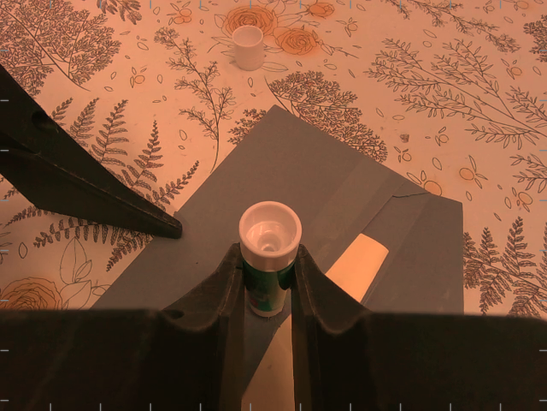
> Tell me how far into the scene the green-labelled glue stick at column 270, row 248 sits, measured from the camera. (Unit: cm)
approximately 11 cm
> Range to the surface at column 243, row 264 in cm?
approximately 12 cm
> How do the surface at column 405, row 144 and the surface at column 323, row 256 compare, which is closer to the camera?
the surface at column 323, row 256
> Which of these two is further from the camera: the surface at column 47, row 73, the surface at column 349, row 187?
the surface at column 47, row 73
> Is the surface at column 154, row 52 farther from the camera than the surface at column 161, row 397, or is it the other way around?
the surface at column 154, row 52
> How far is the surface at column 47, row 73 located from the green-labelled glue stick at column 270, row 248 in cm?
approximately 23 cm
